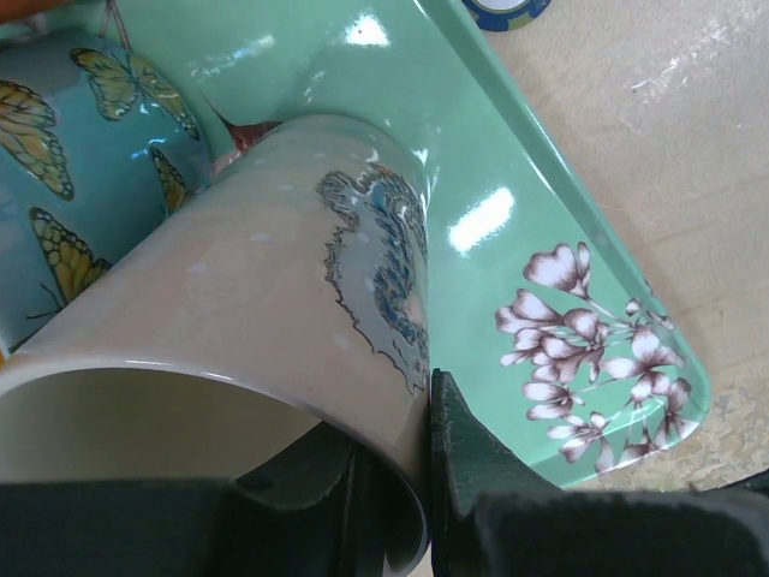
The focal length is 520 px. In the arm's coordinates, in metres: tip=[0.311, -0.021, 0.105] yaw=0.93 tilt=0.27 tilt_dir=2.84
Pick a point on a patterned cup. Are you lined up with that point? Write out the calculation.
Patterned cup: pixel (65, 155)
Where the gripper would land: (439, 232)
Offset right in the image: about -0.093 m
Offset up in the image: about 0.056 m
Image right, in the arm's axes = (cos(yaw), sin(yaw)) = (cos(0.93), sin(0.93)) = (0.598, 0.802)
Image up, in the arm's axes = (-sin(yaw), cos(yaw)) = (-0.802, 0.598)
Move = offset right * image right + offset up * image up = -0.093 * (0.598, 0.802) + 0.056 * (-0.802, 0.598) = (-0.101, -0.041) m
New position = tip + move = (0.311, -0.021) + (-0.101, -0.041) = (0.210, -0.062) m
Distance to move = sqrt((-0.101)^2 + (-0.041)^2) = 0.109 m
Lined up (within 0.02 m)? 0.109 >= 0.02, so no
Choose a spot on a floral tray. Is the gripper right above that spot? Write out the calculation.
Floral tray: pixel (560, 348)
Where the gripper would land: (439, 232)
Offset right in the image: about 0.062 m
Offset up in the image: about -0.063 m
Image right, in the arm's axes = (cos(yaw), sin(yaw)) = (cos(0.93), sin(0.93)) = (0.598, 0.802)
Image up, in the arm's axes = (-sin(yaw), cos(yaw)) = (-0.802, 0.598)
Move = offset right * image right + offset up * image up = 0.062 * (0.598, 0.802) + (-0.063) * (-0.802, 0.598) = (0.088, 0.012) m
New position = tip + move = (0.311, -0.021) + (0.088, 0.012) = (0.399, -0.009) m
Distance to move = sqrt(0.088^2 + 0.012^2) = 0.089 m
Lined up (within 0.02 m)? 0.089 >= 0.02, so no
